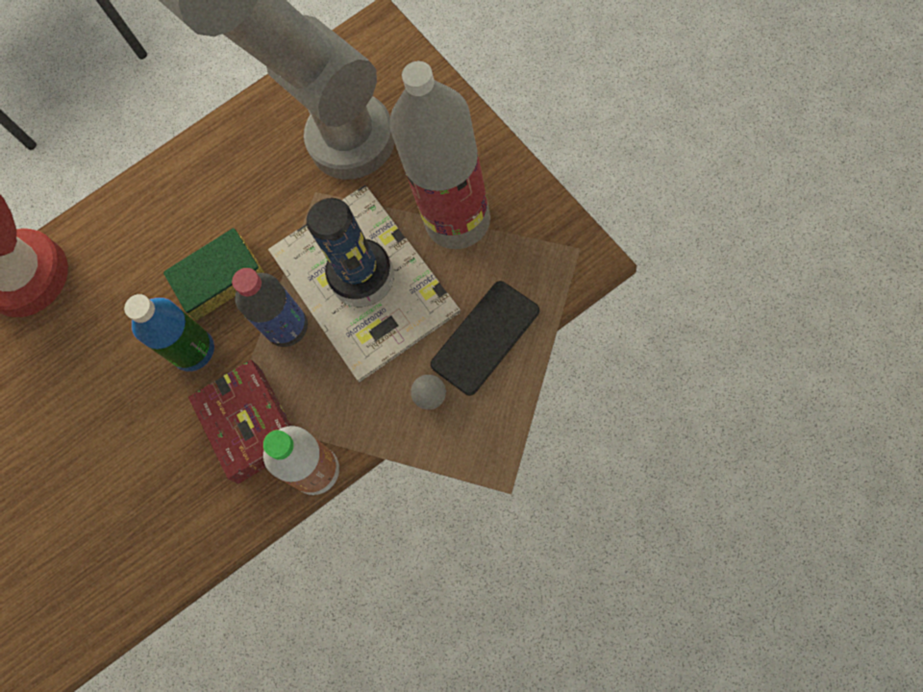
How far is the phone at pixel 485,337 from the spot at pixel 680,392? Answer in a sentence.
The 3D distance between the phone at pixel 485,337 and the spot at pixel 680,392 comes to 896 millimetres.
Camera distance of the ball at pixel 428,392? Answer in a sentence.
In camera coordinates, the ball at pixel 428,392 has a depth of 1037 millimetres.
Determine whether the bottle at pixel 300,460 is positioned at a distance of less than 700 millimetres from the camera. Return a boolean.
false
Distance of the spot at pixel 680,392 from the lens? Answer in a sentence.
Seen from the camera, the spot at pixel 680,392 lies at a depth of 1859 millimetres.
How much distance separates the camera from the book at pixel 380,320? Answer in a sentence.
The distance between the lens and the book at pixel 380,320 is 1111 millimetres.
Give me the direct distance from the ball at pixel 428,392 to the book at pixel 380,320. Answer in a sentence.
The distance separating the ball at pixel 428,392 and the book at pixel 380,320 is roughly 132 millimetres.
